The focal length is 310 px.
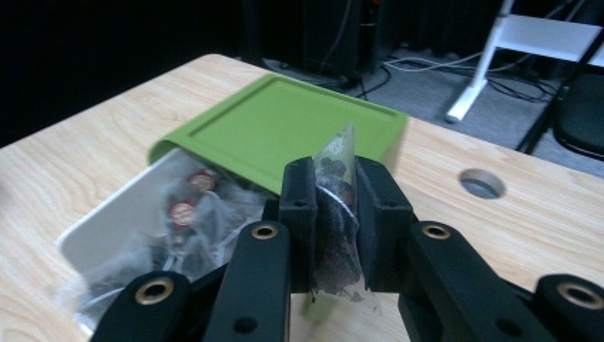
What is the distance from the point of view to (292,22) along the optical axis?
1361mm

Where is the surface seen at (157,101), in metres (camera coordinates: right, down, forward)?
(-0.236, -0.112, 0.505)

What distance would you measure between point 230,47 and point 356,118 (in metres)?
1.42

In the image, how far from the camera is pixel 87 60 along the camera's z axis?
2.903 feet

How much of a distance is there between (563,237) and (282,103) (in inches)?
11.90

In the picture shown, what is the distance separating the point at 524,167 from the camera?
0.37 m

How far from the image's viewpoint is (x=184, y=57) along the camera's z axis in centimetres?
121.8

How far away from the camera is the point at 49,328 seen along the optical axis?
0.25m

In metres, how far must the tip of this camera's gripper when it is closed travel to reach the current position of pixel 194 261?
0.12

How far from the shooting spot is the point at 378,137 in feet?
0.72

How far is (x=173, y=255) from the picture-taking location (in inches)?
7.56

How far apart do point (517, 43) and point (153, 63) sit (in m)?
1.58

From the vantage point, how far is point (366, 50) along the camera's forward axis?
160.7 cm

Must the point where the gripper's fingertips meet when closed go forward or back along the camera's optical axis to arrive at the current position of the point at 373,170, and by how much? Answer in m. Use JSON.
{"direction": "back", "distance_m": 0.018}

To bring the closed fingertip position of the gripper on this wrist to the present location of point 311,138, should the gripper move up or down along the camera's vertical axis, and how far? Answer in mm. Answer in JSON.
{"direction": "up", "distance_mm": 29}

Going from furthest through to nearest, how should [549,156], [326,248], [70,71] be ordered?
[549,156], [70,71], [326,248]

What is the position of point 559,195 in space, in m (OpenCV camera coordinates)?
(0.285, 0.028, 0.340)

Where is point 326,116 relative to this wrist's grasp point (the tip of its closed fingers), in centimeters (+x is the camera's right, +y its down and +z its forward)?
(1.1, -4.9, 13.2)

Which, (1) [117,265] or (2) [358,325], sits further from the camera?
(2) [358,325]

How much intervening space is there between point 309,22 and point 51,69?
1009mm

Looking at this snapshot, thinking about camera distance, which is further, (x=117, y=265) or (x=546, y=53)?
(x=546, y=53)

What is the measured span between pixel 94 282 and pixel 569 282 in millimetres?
232

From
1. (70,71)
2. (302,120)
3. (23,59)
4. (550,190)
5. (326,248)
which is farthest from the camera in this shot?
(70,71)

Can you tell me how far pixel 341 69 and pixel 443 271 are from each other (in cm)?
166.7

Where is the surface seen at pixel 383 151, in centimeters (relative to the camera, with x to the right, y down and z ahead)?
(5.4, -1.2, 20.4)

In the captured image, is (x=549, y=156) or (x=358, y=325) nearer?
(x=358, y=325)

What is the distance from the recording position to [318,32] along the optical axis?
1445 mm
